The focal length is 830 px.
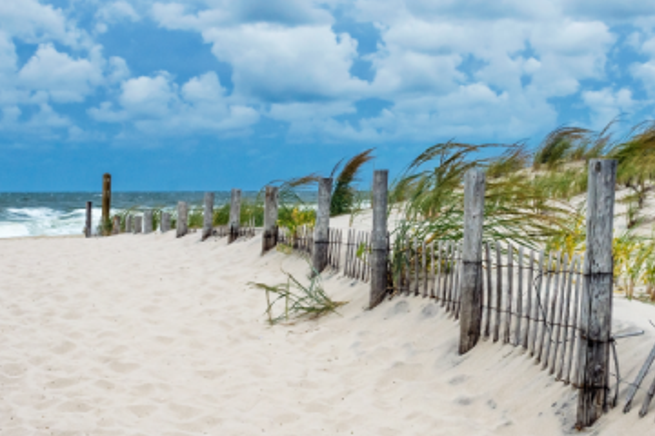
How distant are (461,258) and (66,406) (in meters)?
3.11

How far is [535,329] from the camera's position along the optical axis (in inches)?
225

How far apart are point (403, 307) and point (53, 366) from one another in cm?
302

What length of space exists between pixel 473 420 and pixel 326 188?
4493 millimetres

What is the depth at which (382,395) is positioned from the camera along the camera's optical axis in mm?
6099

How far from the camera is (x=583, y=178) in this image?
11.3m

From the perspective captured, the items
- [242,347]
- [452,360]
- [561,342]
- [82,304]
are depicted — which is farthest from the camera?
[82,304]

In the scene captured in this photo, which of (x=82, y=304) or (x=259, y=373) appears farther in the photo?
(x=82, y=304)

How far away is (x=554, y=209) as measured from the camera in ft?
25.5

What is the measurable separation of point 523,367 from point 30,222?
120ft

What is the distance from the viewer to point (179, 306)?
30.0 ft

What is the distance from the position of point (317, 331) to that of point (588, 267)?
11.5 feet

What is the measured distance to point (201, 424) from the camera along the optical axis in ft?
18.4

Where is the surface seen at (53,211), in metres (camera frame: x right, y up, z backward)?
(-15.85, 0.39, -49.20)

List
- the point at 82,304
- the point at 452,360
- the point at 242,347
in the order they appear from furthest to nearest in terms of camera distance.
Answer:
the point at 82,304
the point at 242,347
the point at 452,360

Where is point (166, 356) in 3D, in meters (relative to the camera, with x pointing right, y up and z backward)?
(-1.37, -1.19, -7.23)

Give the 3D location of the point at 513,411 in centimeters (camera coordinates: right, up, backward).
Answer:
(122, -126, -537)

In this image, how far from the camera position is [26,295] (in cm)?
995

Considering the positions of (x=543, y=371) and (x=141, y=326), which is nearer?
(x=543, y=371)

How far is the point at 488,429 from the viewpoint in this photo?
207 inches

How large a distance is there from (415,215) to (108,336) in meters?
3.15

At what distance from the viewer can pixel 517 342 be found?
5985 millimetres

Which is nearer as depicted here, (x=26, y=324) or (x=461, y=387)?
(x=461, y=387)
